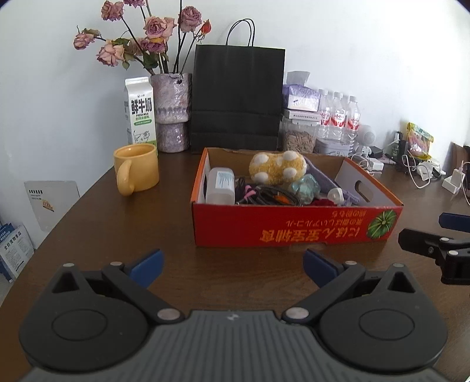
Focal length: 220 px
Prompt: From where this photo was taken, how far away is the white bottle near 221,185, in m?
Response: Approximately 0.312 m.

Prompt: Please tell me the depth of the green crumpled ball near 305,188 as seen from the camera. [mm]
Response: Somewhere near 368 mm.

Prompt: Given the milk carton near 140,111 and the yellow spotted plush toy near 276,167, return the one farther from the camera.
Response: The milk carton is further.

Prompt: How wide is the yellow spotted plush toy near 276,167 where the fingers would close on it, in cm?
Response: Around 5.6 cm across.

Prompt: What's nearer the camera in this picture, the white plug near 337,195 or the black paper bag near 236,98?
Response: Should be the white plug.

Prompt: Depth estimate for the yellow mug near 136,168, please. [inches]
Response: I'd say 15.5 in.

